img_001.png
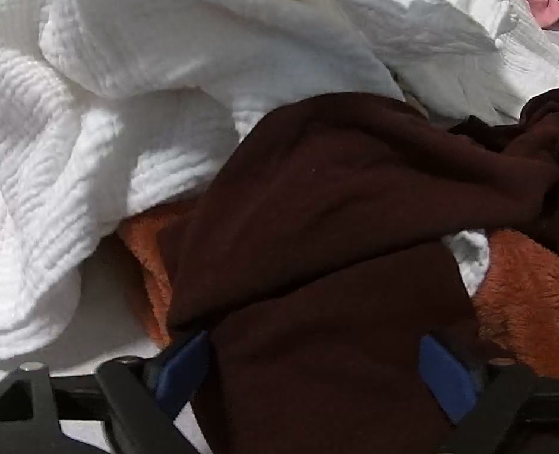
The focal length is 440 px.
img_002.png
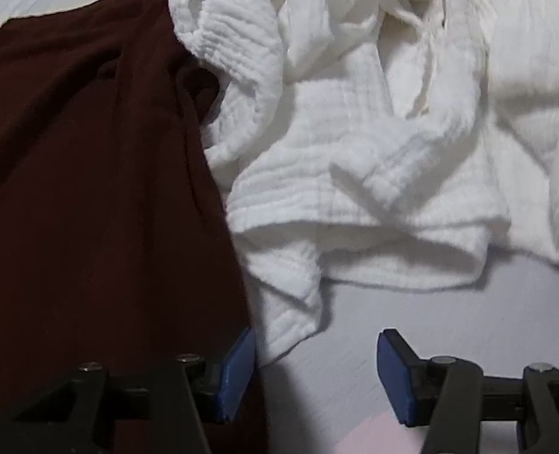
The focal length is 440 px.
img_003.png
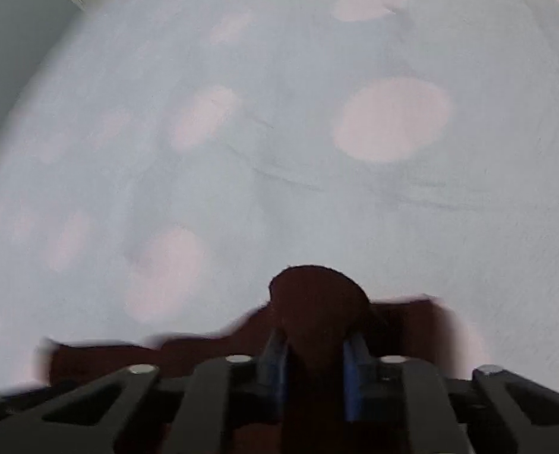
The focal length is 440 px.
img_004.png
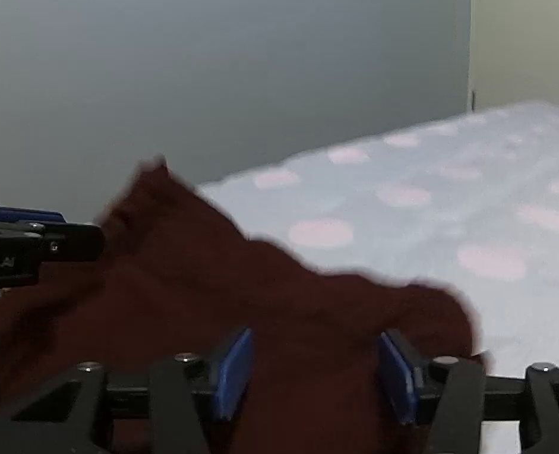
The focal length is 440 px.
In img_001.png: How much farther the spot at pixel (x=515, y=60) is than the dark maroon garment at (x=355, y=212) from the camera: 19.6 cm.
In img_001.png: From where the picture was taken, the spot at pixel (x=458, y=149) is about 15.3 cm away.
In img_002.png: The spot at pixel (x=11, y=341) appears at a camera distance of 21.1 cm.
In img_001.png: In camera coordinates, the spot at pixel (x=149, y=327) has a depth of 18.0 cm.
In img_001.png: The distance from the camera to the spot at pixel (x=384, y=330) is 13.2 cm.
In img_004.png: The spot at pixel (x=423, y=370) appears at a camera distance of 9.3 cm.
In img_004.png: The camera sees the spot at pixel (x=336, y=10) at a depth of 157.2 cm.
